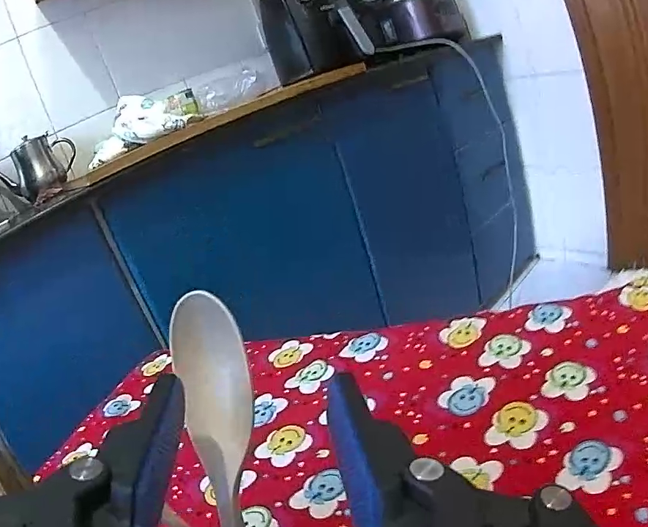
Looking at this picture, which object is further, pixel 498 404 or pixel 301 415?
pixel 301 415

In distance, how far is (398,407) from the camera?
0.306 m

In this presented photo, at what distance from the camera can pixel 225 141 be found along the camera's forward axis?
736 millimetres

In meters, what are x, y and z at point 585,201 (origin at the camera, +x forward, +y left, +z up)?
(1.278, -0.860, 0.198)

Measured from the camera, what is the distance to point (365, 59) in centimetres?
106.0

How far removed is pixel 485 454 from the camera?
0.241 meters

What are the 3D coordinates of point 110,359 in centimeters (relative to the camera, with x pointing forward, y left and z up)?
(65.9, 34.2, -15.7)

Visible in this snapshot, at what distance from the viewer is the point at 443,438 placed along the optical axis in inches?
10.45

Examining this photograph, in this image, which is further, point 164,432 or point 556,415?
point 556,415

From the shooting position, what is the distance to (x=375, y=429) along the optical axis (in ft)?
0.303

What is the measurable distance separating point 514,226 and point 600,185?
330 millimetres

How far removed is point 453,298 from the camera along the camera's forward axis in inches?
47.68

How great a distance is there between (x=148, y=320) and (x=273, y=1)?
88.1 centimetres

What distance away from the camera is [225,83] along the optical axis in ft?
4.048

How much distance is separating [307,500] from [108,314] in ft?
1.707

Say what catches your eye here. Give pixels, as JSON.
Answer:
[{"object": "pale spoon", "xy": [214, 385]}]

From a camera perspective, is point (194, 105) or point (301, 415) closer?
point (301, 415)

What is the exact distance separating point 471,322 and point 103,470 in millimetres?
337
